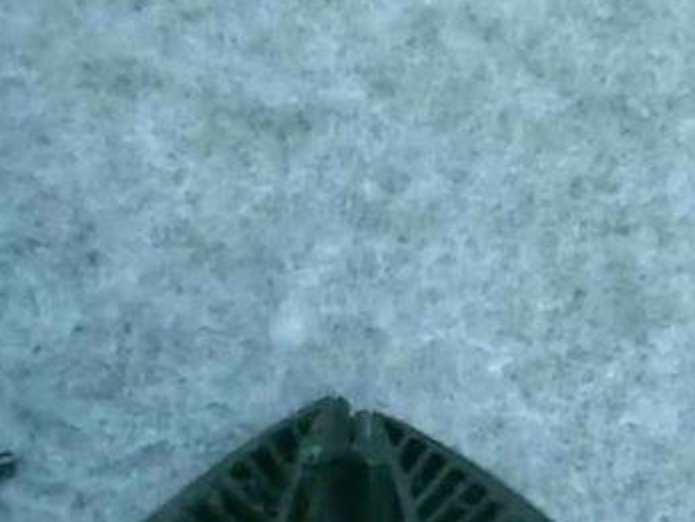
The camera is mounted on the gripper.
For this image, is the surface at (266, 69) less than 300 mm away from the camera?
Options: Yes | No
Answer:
Yes
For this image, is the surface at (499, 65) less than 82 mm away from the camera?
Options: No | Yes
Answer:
No
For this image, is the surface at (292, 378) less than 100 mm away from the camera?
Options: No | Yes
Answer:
No
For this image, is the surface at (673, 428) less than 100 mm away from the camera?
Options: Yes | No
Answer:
No
